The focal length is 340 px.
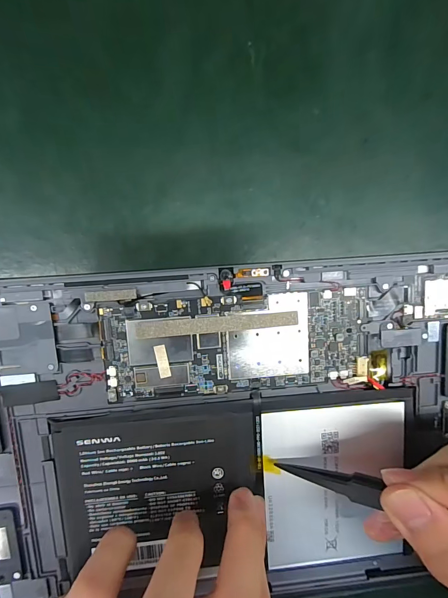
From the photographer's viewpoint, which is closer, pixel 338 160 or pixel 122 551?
pixel 122 551

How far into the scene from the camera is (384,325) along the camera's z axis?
0.544ft

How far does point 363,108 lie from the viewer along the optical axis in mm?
179

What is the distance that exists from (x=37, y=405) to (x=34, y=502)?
0.048m

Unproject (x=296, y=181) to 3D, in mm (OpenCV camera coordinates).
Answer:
(35, -54, 176)

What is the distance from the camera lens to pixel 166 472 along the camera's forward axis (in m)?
0.152

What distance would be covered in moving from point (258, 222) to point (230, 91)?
0.060m

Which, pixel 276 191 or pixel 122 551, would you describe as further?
pixel 276 191

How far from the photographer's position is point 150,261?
165 mm

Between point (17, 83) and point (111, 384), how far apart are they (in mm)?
138

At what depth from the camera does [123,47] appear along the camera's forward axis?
0.165m

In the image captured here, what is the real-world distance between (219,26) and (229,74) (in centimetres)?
2.0

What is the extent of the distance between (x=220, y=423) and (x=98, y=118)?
0.498 feet

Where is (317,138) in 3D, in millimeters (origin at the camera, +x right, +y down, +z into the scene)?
(44, -74, 176)

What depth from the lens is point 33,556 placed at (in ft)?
0.473

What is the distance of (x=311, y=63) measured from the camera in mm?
175

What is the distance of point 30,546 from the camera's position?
144 millimetres

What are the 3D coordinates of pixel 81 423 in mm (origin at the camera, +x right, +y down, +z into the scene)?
(-66, 59, 147)

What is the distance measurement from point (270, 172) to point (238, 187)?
17 millimetres

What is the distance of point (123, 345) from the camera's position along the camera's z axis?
0.493 feet

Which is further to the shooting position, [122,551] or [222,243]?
[222,243]
